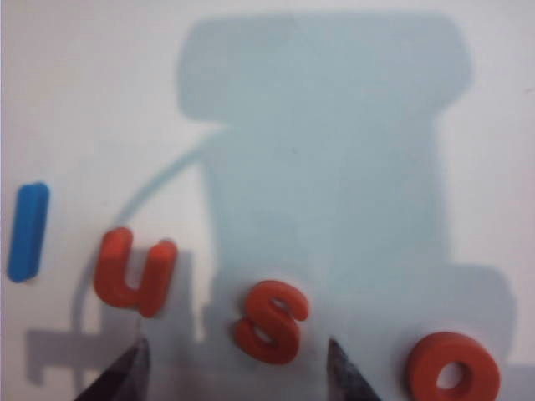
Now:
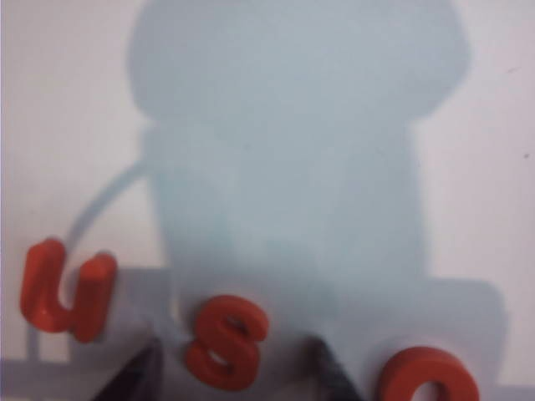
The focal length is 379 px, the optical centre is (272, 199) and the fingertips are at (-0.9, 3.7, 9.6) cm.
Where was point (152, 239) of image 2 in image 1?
[207, 229]
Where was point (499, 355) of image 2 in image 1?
[513, 336]
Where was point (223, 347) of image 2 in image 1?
[268, 325]
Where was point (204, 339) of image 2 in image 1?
[251, 318]
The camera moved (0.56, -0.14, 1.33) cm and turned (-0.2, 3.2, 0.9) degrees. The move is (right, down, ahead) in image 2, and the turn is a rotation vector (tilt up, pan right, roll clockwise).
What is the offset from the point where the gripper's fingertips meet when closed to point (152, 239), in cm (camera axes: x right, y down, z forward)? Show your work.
Same point in image 1: (207, 229)
Lens distortion: small
Without the rotation = (207, 229) rotated by (0.2, -3.2, -0.9) degrees = (185, 229)
Shift in x = 185 - 152 = 33 px
Pixels from centre = 185 - 272 = -87 px
Depth = (focal length · move right - pixels from centre · move ahead) / shift = (379 · 0.56 - (-87) · 1.33) / 33 = (212.24 - (-115.71)) / 33 = 327.95 / 33 = 9.9 cm
Right of the camera = (x - centre x) · depth / focal length = (152 - 272) · 9.9 / 379 = -3.1 cm
Down from the camera = (y - centre y) · depth / focal length = (239 - 199) · 9.9 / 379 = 1.0 cm
Offset = (right, down, depth) - fingertips = (-3.1, 1.0, 9.9) - (-0.9, 3.7, 9.6) = (-2.2, -2.7, 0.3) cm
Between the fingers? no
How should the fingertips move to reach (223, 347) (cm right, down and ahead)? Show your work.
Same point in image 1: (268, 325)
Lens distortion: small
Without the rotation = (268, 325) rotated by (0.2, -3.2, -0.9) degrees = (249, 324)
Shift in x = 249 - 223 = 26 px
Pixels from centre = 249 - 272 = -23 px
Depth = (focal length · move right - pixels from centre · move ahead) / shift = (379 · 0.56 - (-23) · 1.33) / 26 = (212.24 - (-30.59)) / 26 = 242.83 / 26 = 9.3 cm
Right of the camera = (x - centre x) · depth / focal length = (223 - 272) · 9.3 / 379 = -1.2 cm
Down from the camera = (y - centre y) · depth / focal length = (347 - 199) · 9.3 / 379 = 3.6 cm
Offset = (right, down, depth) - fingertips = (-1.2, 3.6, 9.3) - (-0.9, 3.7, 9.6) = (-0.3, -0.1, -0.3) cm
Between the fingers? yes
